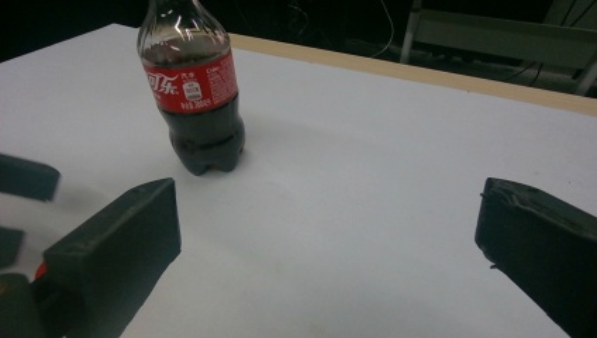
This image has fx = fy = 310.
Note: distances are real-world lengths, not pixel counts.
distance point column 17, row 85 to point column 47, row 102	7.6 cm.
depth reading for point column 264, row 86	37.2 cm.
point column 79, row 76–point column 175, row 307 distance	37.2 cm.
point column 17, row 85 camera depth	38.7 cm.
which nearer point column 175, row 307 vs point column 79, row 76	Point column 175, row 307.
